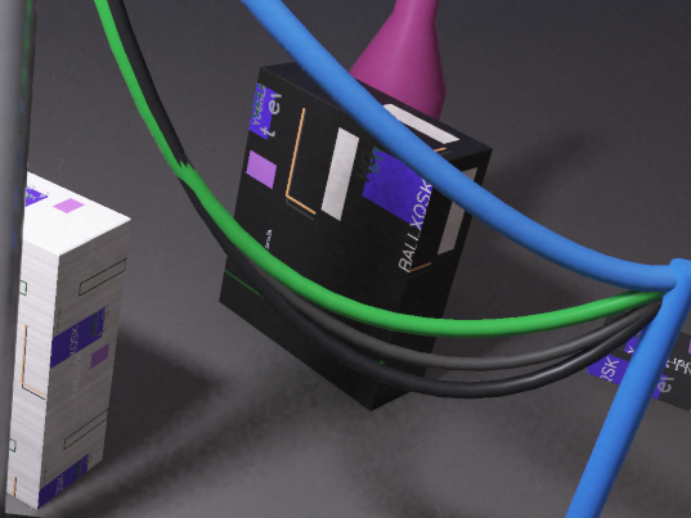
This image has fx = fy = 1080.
Roughly how much farther back than the surface at [312, 212] is the surface at [376, 14] (meters)? Just the number.
0.922
distance from camera to the surface at [340, 485] (meters)? Just the number.
0.689
The surface at [79, 392] further away than the box near [348, 220]?
no
Of the surface at [48, 275] and the surface at [149, 103], which has the smaller depth?
surface at [149, 103]
